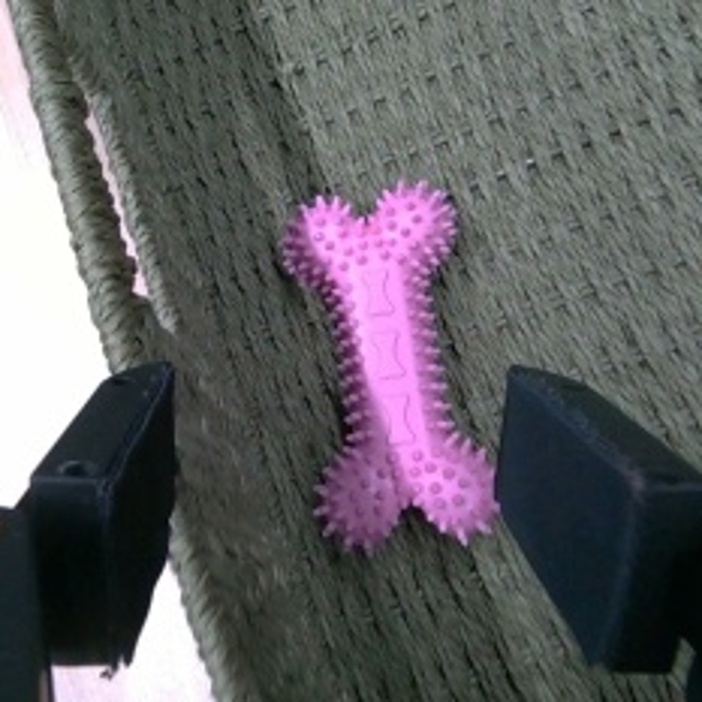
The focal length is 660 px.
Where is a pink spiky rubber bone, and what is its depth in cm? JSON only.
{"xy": [366, 260], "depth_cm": 21.0}
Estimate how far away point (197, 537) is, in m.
0.10
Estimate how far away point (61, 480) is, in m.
0.07
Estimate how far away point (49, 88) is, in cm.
13.9
